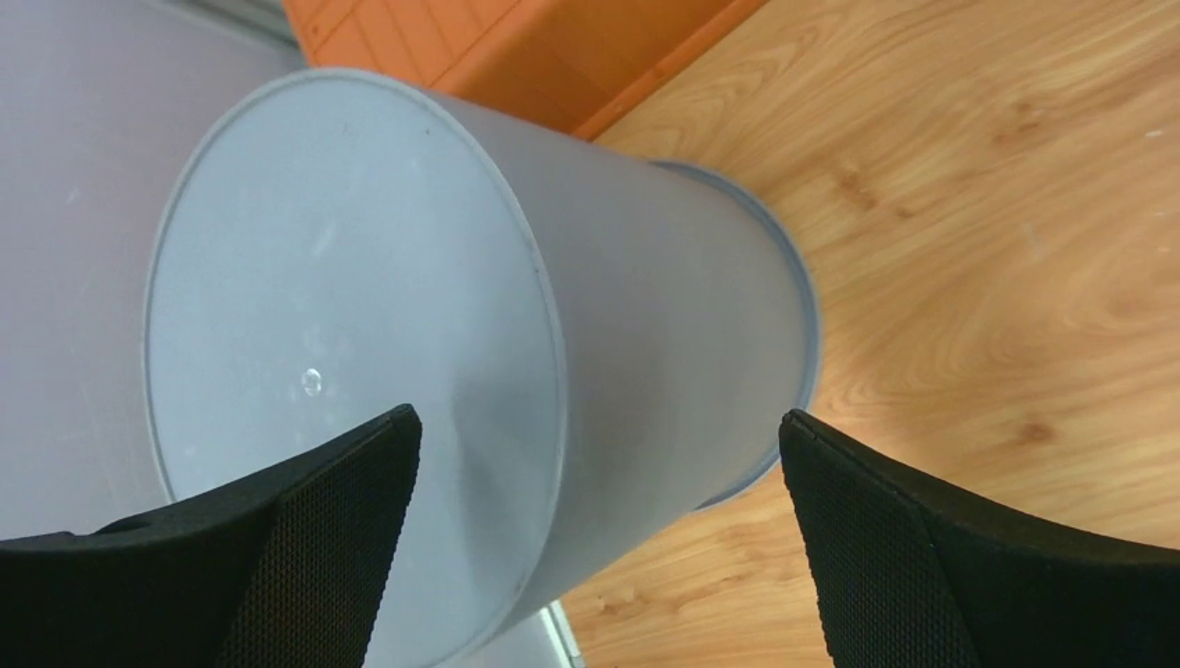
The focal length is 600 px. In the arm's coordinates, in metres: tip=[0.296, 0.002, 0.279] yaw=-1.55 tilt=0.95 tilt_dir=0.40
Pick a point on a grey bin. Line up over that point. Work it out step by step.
Grey bin: at (348, 320)
Where the gripper would land: (723, 384)
Offset right in the picture ≈ -0.084 m
Offset up in the picture ≈ 0.023 m
Picture right, in the arm's axes = (cos(yaw), sin(yaw)) = (cos(-1.55), sin(-1.55)) = (0.021, -1.000)
Picture up, in the arm's axes = (-sin(yaw), cos(yaw)) = (1.000, 0.021)
Move = offset right * picture right + offset up * picture up = -0.084 * (0.021, -1.000) + 0.023 * (1.000, 0.021) = (0.021, 0.084) m
Goal = tip + move = (0.296, 0.002) + (0.021, 0.084) = (0.317, 0.086) m
Length of the move = sqrt(0.021^2 + 0.084^2) = 0.087 m
Lined up to begin with (within 0.02 m)? 0.087 >= 0.02, so no
